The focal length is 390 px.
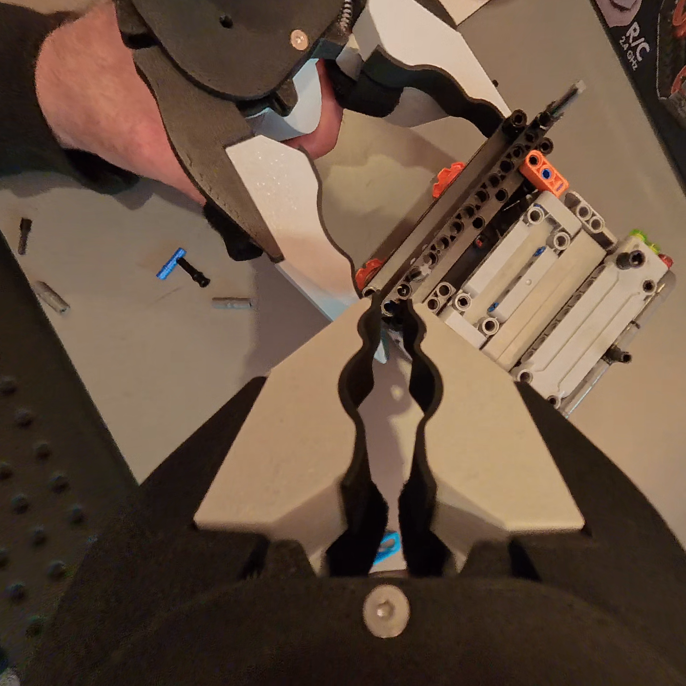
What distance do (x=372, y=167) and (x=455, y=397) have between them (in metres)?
0.223

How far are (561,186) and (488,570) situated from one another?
0.159 metres

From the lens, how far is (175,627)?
5.1cm

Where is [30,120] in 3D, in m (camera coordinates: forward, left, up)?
(0.186, 0.131, 0.096)

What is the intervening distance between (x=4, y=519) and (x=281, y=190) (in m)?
0.256

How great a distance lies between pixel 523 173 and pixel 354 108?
0.081 m

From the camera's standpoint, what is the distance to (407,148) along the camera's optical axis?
10.38 inches

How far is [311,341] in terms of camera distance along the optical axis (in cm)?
10.8

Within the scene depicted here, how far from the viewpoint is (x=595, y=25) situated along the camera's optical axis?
25.4 cm

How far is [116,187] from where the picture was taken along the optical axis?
0.853 feet

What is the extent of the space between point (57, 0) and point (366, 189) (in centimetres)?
24.3

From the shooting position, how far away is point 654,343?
0.242 metres

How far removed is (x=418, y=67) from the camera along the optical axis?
0.507 feet

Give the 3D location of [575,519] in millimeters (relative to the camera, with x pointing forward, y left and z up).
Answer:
(60, -39, -29)

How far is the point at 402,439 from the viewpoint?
0.256m

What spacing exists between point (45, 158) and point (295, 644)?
240mm

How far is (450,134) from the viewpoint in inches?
10.30

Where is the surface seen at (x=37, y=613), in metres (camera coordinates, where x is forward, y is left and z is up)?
(0.250, 0.170, -0.154)
